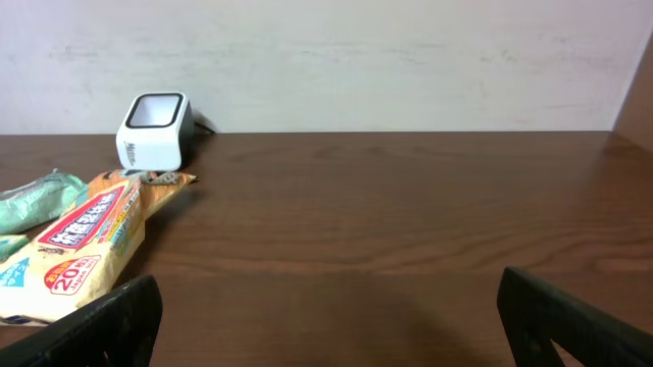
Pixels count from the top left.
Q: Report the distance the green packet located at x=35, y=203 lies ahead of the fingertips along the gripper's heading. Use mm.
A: 253 mm
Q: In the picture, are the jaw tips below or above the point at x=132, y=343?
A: Above
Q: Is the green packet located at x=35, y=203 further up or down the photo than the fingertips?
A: Up
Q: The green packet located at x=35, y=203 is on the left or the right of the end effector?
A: Left
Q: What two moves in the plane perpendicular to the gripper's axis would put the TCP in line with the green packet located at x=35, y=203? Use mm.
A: Left by 328 mm / down by 105 mm
